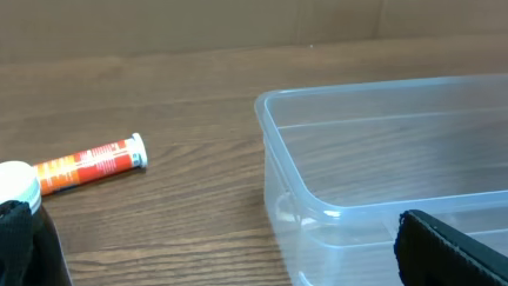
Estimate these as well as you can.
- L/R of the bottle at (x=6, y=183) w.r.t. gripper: left
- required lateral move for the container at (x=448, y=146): right
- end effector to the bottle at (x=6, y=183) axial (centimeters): 8.4
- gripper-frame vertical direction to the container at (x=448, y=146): down
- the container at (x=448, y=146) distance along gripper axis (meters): 0.228
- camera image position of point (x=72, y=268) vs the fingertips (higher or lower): lower
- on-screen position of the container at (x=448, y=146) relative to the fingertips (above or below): above
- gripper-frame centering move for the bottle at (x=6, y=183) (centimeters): 10.6 left, 5.8 down
